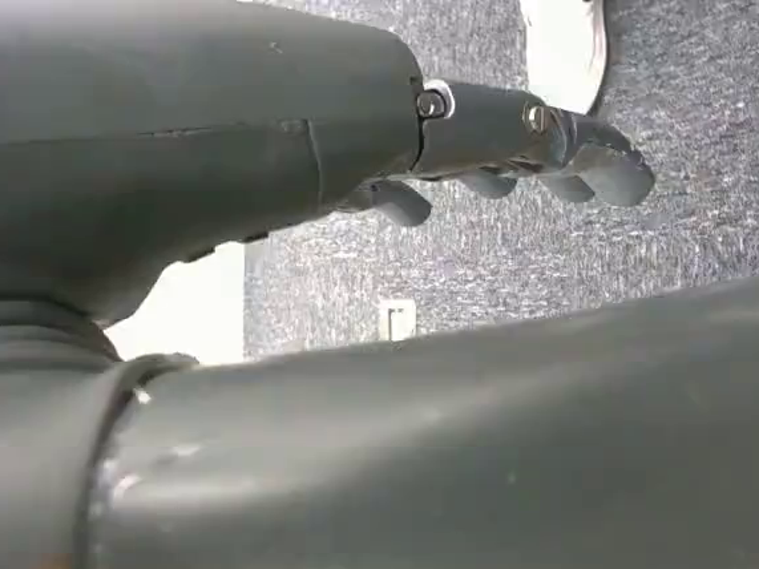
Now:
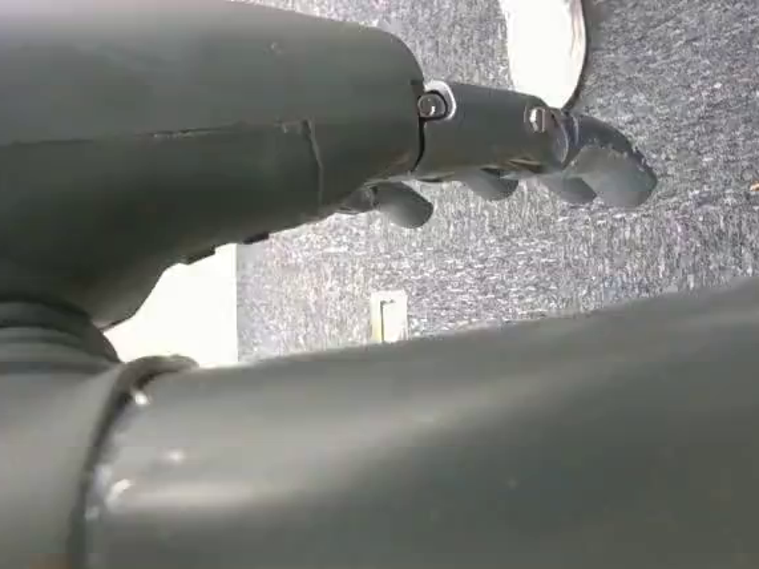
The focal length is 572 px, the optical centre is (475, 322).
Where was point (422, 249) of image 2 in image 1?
[432, 258]
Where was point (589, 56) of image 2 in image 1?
[609, 70]
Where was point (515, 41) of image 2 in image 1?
[534, 54]
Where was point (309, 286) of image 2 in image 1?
[316, 291]
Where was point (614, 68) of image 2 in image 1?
[635, 83]
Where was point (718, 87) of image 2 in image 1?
[741, 106]
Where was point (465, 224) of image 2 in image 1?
[478, 235]
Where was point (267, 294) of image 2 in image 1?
[275, 297]
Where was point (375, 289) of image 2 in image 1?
[384, 296]
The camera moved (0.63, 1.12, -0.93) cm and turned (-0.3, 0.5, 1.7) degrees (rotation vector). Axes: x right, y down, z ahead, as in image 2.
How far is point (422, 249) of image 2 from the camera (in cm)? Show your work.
In image 1: (432, 258)
Lens distortion: small
With the camera's turn undone = (432, 258) rotated by (0.3, -0.5, -1.7) degrees = (425, 256)
Disparity in y = 256 - 249 = 7 px, too small to triangulate
Depth by eye ≈ 77.4 cm
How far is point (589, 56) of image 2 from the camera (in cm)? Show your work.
In image 1: (609, 70)
Lens distortion: small
With the camera's turn undone = (609, 70) rotated by (0.3, -0.5, -1.7) degrees = (596, 63)
Disparity in x = 596 - 589 = 7 px, too small to triangulate
Depth by eye ≈ 57.7 cm
